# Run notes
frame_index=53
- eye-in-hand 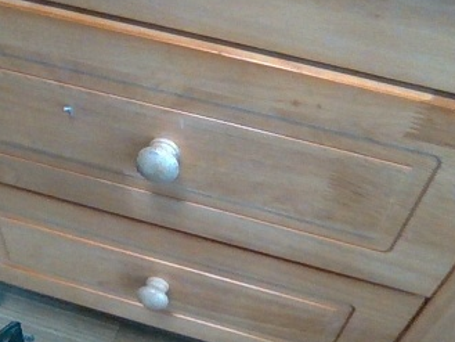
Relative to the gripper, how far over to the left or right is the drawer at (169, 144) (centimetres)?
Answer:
Left 2.5 centimetres
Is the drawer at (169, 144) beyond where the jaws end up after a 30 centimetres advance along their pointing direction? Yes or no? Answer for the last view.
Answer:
No
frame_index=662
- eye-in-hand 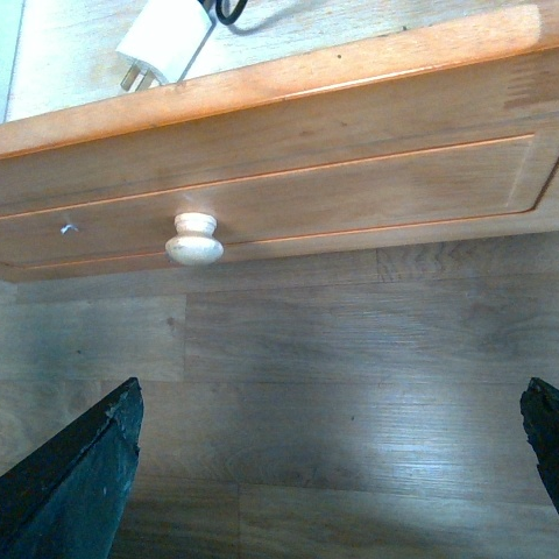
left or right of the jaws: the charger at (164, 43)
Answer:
Left
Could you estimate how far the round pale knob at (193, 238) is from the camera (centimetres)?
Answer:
19.6 centimetres
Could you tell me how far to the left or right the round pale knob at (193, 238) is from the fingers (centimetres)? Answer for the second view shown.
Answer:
Left 4.7 centimetres
